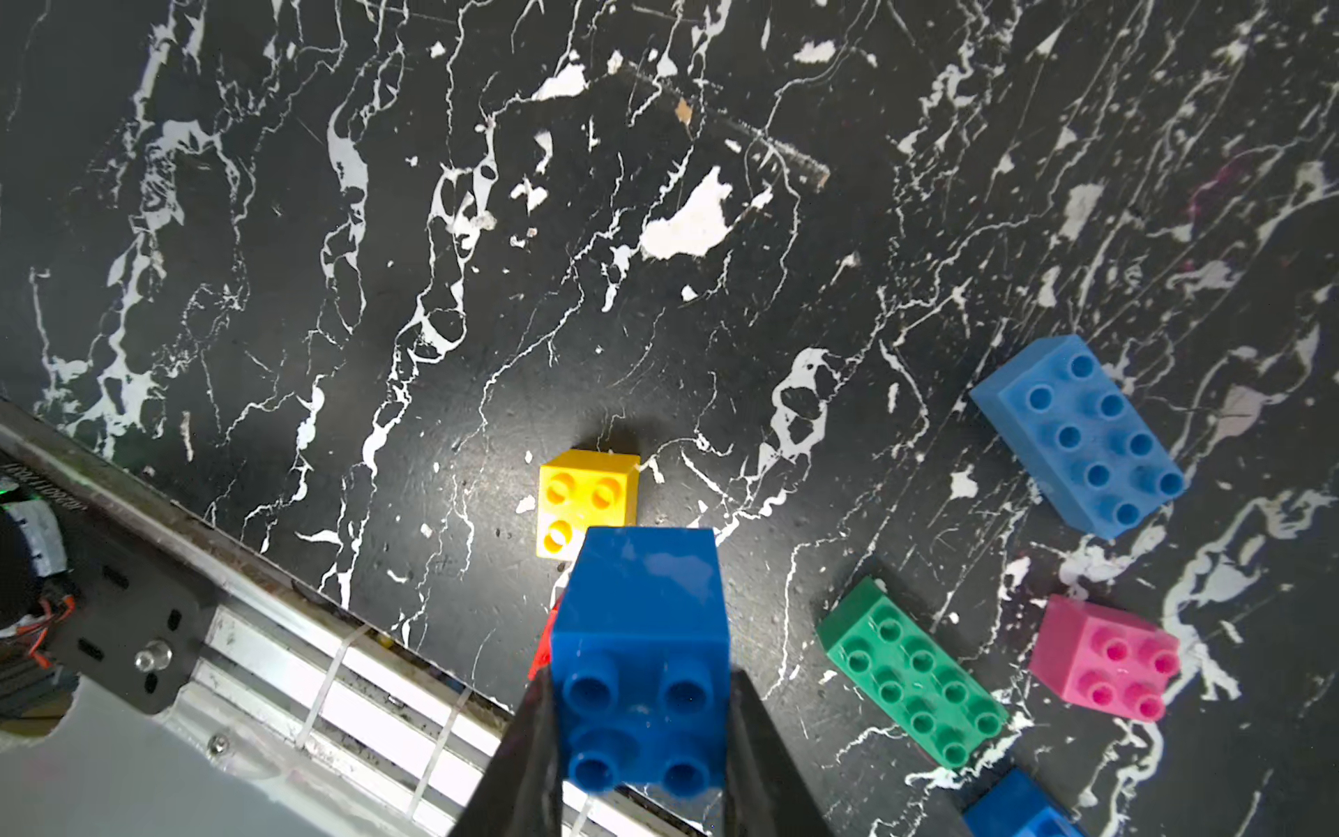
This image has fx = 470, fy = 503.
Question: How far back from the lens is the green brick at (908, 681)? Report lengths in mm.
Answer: 178 millimeters, roughly.

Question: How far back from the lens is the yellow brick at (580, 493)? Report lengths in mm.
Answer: 164 millimeters, roughly.

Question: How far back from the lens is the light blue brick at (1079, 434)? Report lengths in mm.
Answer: 160 millimeters, roughly.

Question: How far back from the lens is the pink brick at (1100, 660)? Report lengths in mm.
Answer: 170 millimeters, roughly.

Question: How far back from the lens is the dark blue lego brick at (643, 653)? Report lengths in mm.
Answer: 80 millimeters, roughly.

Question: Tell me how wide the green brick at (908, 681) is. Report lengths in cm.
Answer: Around 3.1 centimeters across.

